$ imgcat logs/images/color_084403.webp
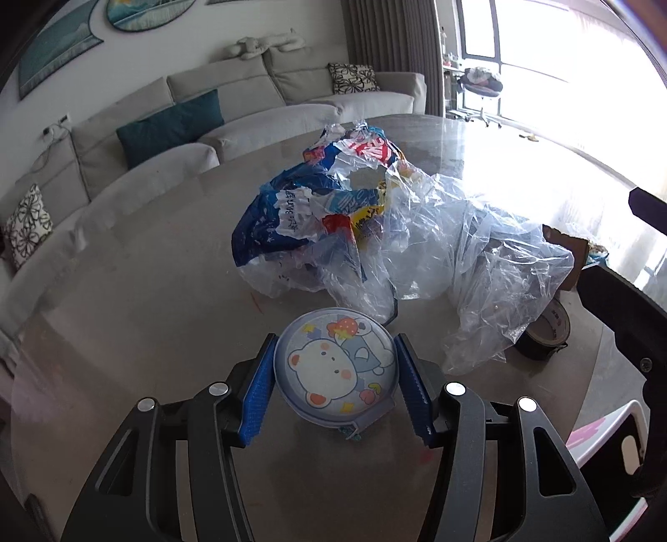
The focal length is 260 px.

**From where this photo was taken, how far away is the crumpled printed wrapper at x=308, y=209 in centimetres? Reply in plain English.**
I'd estimate 15.1 centimetres.

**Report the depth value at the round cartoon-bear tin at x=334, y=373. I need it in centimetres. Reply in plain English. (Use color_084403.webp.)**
Close to 9.8 centimetres.

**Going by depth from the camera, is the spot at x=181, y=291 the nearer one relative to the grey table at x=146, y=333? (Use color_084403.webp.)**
no

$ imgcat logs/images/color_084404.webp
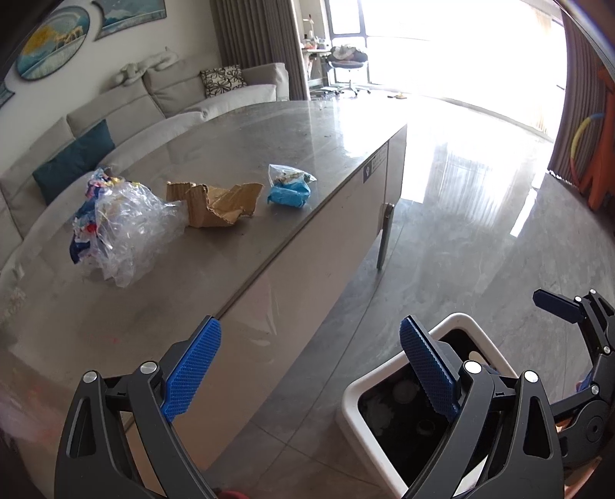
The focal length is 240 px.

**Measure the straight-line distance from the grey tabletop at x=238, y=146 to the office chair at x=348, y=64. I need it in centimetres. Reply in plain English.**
Looks like 304.5 centimetres.

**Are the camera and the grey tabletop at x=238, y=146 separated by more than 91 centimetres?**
no

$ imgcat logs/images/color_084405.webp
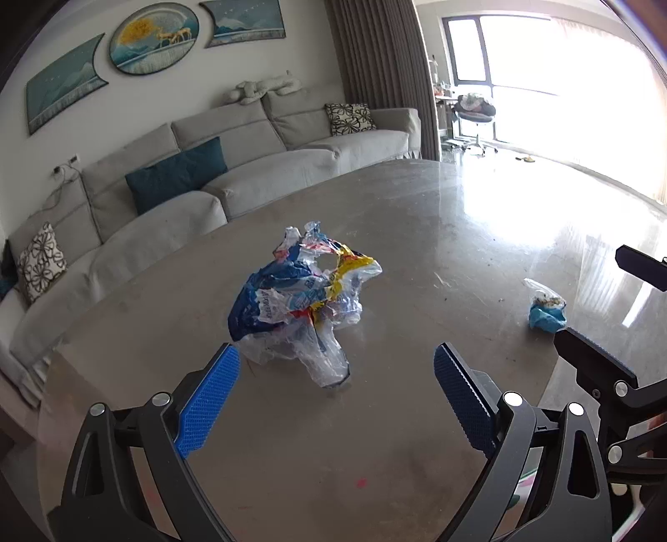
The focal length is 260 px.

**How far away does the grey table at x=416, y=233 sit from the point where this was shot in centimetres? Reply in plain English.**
38.9 centimetres, roughly.

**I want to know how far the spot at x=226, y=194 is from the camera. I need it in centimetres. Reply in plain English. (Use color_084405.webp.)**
That's 108.0 centimetres.

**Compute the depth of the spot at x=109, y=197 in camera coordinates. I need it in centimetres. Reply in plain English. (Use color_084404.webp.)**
Somewhere near 16.8 centimetres.

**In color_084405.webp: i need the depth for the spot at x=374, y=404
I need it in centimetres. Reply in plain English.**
It's roughly 18.9 centimetres from the lens.

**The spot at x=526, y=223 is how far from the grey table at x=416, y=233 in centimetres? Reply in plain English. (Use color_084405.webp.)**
Roughly 21.9 centimetres in a straight line.

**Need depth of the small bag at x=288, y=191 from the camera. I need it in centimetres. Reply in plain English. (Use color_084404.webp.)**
I'd say 23.3 centimetres.

